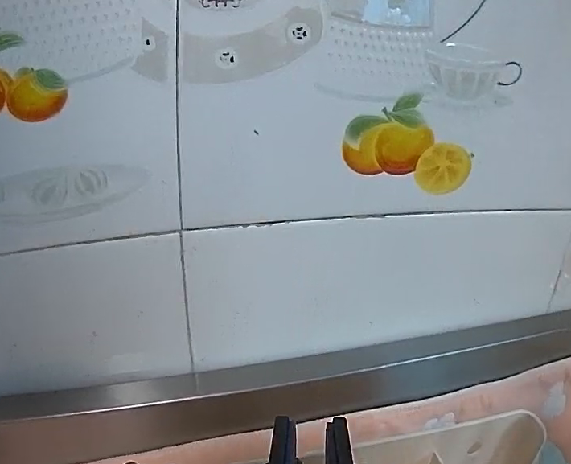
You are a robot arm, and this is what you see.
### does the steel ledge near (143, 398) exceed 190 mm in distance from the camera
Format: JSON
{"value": true}

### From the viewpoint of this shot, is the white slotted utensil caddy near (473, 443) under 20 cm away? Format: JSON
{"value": false}

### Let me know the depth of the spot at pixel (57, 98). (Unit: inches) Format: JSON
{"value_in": 9.5}

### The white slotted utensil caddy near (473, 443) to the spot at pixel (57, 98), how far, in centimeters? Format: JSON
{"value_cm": 31.4}

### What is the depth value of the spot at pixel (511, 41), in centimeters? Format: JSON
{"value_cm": 29.9}

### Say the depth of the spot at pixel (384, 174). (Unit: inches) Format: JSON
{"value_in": 12.5}

